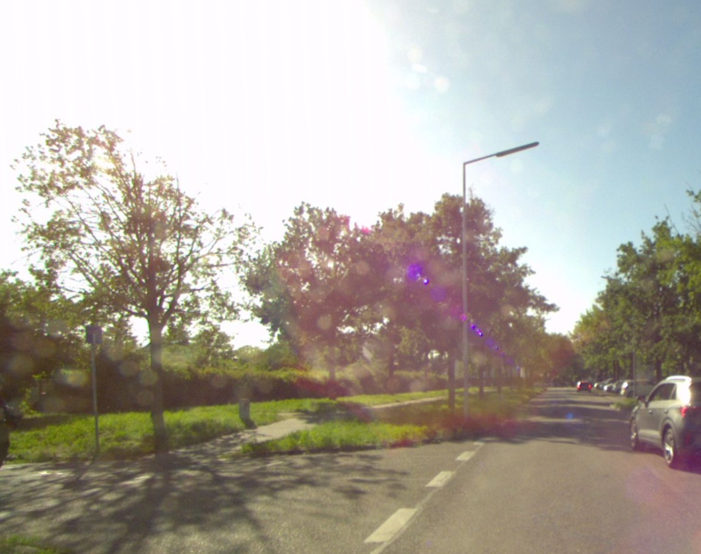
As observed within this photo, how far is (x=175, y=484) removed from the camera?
36.4ft

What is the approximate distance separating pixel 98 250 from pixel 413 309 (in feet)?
38.3

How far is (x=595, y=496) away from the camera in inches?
290

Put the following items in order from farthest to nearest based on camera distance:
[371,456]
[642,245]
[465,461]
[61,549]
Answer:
[642,245], [371,456], [465,461], [61,549]

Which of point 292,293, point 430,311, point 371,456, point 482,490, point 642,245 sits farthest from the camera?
point 642,245

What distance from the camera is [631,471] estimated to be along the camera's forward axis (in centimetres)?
913

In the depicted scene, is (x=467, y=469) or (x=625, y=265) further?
(x=625, y=265)

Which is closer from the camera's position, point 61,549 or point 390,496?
point 61,549

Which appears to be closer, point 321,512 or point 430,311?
point 321,512

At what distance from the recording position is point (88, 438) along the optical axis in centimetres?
1831

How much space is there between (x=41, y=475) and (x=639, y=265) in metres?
35.0

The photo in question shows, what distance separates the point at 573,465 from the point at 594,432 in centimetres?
676

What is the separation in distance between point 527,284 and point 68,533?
31670mm

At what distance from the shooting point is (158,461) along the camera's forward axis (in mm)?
15167

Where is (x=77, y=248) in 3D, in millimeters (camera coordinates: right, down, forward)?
(-6933, -551, 19924)

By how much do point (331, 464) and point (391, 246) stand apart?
1569 cm

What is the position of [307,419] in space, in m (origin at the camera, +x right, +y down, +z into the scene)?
(-1.39, 5.21, 22.92)

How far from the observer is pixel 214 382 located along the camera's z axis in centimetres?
3727

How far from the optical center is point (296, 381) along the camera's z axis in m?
44.1

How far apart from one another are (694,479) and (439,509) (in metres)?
3.73

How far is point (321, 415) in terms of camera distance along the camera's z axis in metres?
25.3

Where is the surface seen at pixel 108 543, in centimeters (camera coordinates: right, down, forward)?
(-257, 299, 743)

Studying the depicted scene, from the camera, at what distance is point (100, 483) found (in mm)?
12143
